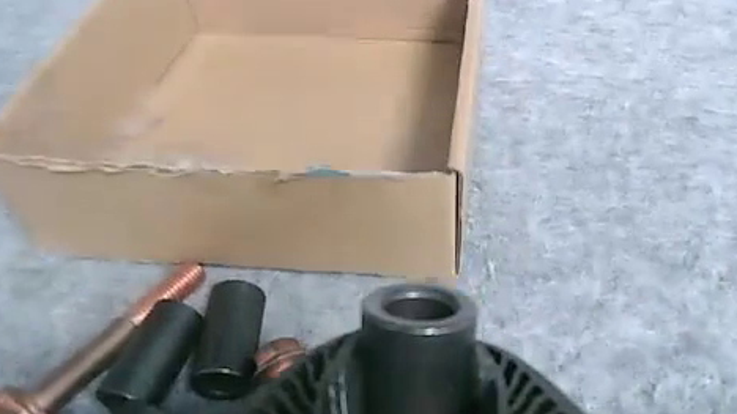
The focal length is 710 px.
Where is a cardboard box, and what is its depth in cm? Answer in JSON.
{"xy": [259, 106], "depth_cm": 31.2}
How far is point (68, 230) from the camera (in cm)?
24.2
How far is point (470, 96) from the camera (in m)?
0.235
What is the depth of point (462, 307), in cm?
12.2
